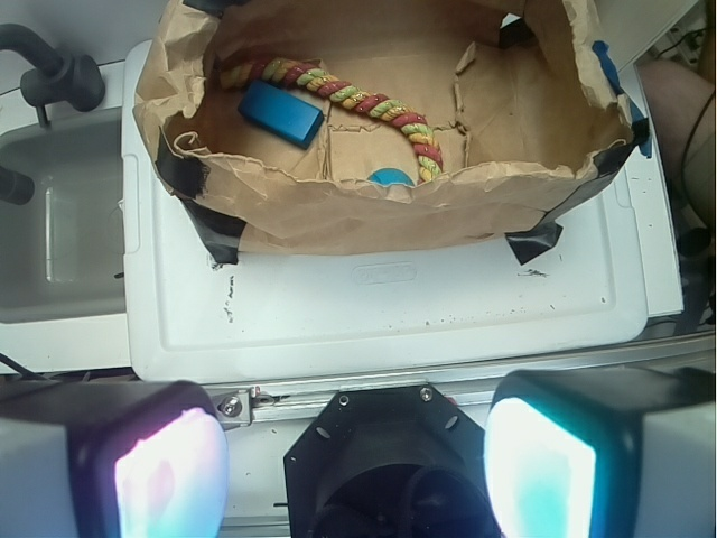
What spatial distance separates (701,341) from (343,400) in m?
0.294

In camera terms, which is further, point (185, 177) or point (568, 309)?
point (568, 309)

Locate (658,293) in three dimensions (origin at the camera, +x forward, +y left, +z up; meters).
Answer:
(0.272, -0.250, -0.015)

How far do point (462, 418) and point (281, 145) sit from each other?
0.792 ft

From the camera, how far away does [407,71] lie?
0.950ft

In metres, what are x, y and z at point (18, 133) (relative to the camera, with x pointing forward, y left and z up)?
(0.326, 0.312, 0.136)

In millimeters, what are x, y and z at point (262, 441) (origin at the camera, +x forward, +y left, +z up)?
(274, 59, -125)

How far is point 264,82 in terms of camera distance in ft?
0.942

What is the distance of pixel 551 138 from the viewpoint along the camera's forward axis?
27.0 cm

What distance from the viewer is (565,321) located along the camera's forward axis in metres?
0.272

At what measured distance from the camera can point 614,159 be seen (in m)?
0.158

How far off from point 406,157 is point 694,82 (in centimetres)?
43.6

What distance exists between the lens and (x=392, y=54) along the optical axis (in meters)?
0.291

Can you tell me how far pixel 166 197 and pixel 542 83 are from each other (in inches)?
12.15

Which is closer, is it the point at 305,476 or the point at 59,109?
the point at 305,476

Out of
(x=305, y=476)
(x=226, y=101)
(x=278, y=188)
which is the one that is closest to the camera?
(x=278, y=188)

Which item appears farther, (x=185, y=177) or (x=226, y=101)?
(x=226, y=101)

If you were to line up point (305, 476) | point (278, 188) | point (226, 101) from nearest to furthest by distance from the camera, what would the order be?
point (278, 188) < point (305, 476) < point (226, 101)

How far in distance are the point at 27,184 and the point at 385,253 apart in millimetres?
371

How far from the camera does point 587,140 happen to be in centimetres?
21.0

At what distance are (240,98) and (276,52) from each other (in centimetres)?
4.7

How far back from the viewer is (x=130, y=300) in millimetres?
286

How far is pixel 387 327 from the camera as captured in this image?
0.909ft
